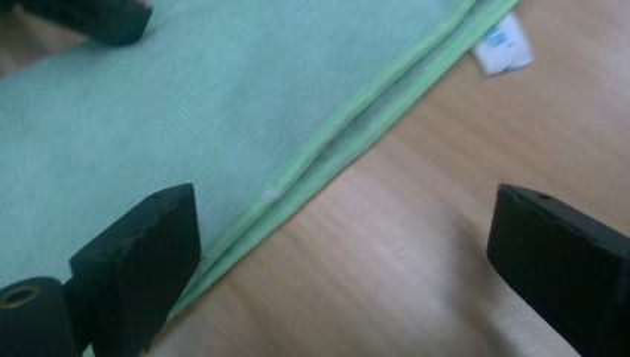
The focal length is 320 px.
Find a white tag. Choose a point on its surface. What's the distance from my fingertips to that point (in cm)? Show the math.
Where the fingertips would meet: pixel (340, 197), depth ≈ 11.2 cm
White tag: pixel (502, 42), depth ≈ 13.6 cm
Forward = object depth - fingertip depth = 13.6 - 11.2 = 2.4 cm
Right of the fingertips ≈ 7.1 cm
Down from the fingertips ≈ -6.4 cm
Total distance = √(forward² + right² + down²) = √(2.4² + 7.1² + (-6.4)²) = 9.9 cm
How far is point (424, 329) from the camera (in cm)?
9.7
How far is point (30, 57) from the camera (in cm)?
15.2
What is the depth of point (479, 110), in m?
0.13
